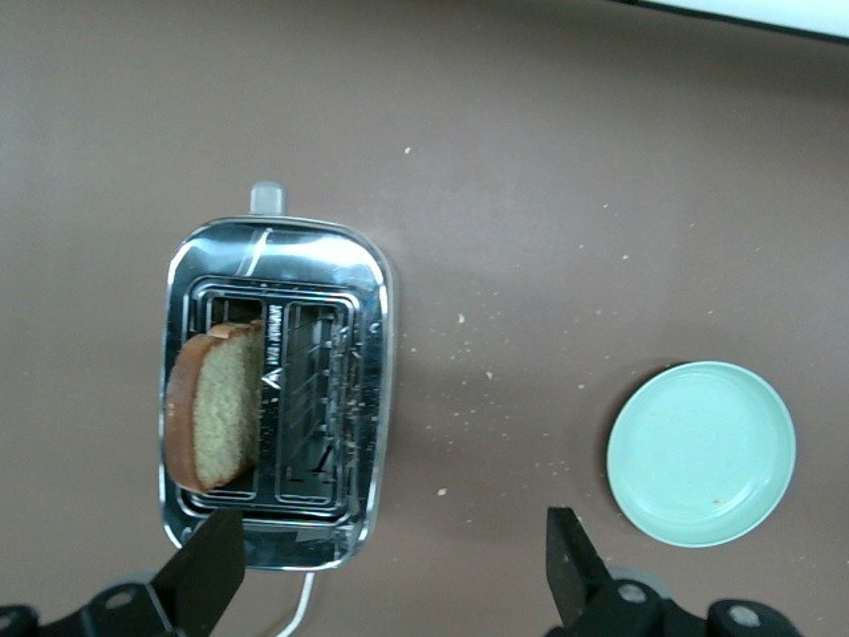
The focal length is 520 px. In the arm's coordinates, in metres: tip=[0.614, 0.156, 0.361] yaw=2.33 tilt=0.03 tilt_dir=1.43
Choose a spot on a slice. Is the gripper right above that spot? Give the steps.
Slice: at (214, 390)
Where the gripper would land: (413, 345)
Error right in the picture ~ -0.122 m
Error up in the picture ~ 0.005 m (measured parallel to the ground, though from here the point appears below the landing spot)
Picture right, in the arm's axes = (cos(yaw), sin(yaw)) = (cos(2.33), sin(2.33)) = (-0.688, 0.725)
Picture up, in the arm's axes = (-sin(yaw), cos(yaw)) = (-0.725, -0.688)
Move = error right * picture right + error up * picture up = -0.122 * (-0.688, 0.725) + 0.005 * (-0.725, -0.688) = (0.080, -0.092) m
Goal = tip + move = (0.614, 0.156) + (0.080, -0.092) = (0.694, 0.064) m
Distance to move = sqrt(0.080**2 + (-0.092)**2) = 0.122 m
Lined up (within 0.02 m)? 0.122 >= 0.02, so no
